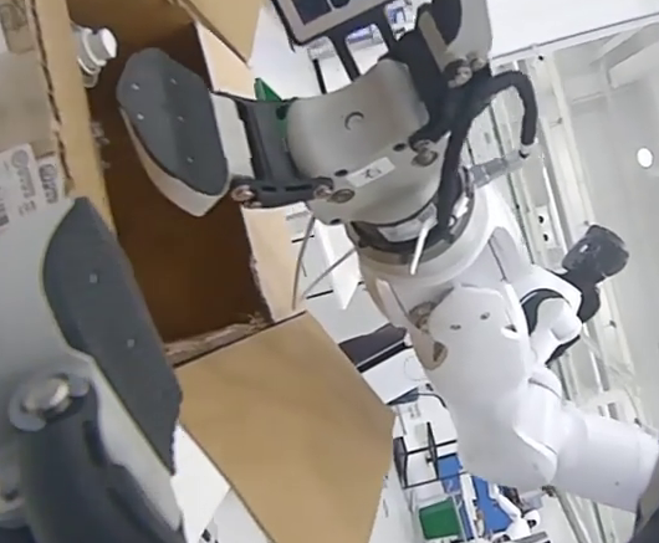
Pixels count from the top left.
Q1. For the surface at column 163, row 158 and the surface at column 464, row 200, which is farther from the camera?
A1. The surface at column 464, row 200 is the farther one.

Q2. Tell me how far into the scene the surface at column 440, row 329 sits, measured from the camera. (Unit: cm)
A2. Close to 36.9 centimetres.

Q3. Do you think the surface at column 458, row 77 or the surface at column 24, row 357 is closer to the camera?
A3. The surface at column 24, row 357 is nearer.

